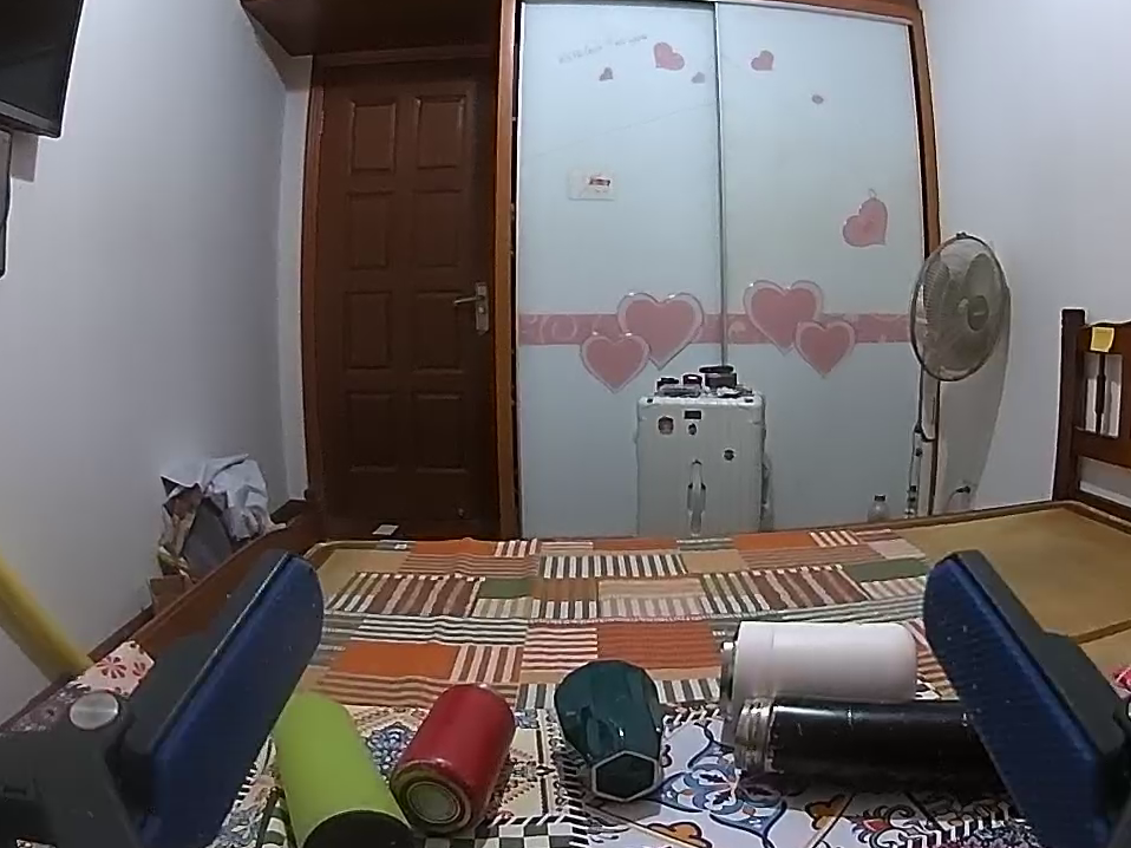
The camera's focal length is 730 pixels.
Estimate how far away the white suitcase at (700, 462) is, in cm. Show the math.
Actual span ≈ 36.3 cm
Endpoints: (638, 462), (764, 462)
Span in the image = 764 − 638 = 126 px
Depth = focal length × actual span / span in the image = 730 × 36.3 / 126 = 210.3 cm
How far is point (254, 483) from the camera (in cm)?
196.9
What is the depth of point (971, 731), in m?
0.360
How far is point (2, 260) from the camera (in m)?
1.014
